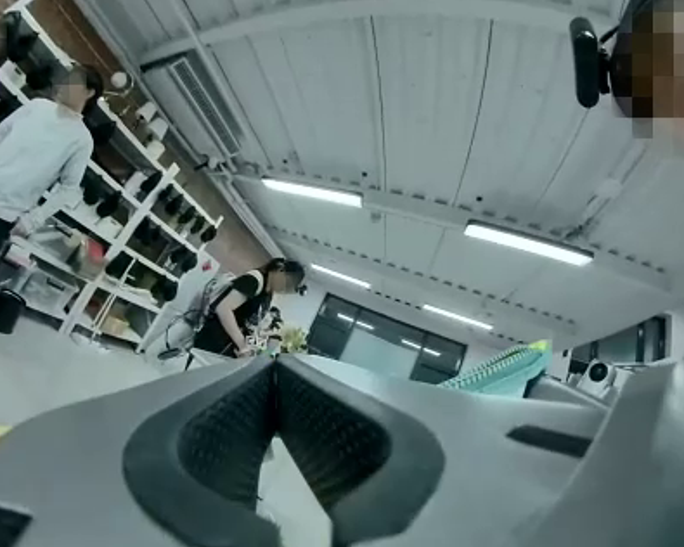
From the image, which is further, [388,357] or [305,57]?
[388,357]

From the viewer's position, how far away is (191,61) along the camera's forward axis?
5.367 ft

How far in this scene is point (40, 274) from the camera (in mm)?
1227

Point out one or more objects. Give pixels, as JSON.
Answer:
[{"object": "pouch", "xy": [499, 371]}]

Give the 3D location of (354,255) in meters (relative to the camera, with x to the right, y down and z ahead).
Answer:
(0.230, -0.333, 4.955)

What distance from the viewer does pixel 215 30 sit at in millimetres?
1295

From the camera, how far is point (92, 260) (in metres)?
1.587

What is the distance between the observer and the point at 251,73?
1.877m

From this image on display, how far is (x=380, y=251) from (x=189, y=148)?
11.012ft

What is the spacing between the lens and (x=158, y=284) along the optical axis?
2584mm

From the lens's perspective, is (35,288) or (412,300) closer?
(35,288)

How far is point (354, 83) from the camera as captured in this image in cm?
178.5

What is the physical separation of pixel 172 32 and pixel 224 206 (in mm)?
2703

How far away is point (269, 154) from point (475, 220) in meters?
2.462

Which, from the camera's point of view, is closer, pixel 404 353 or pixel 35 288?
pixel 35 288

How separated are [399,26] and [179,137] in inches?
107.30

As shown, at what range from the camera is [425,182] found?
2.601 m

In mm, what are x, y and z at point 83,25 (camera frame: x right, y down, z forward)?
(-2304, -2324, 978)
